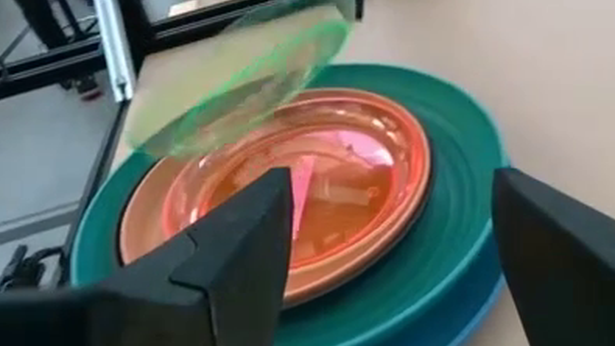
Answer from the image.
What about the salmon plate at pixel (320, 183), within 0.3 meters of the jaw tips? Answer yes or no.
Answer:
Yes.
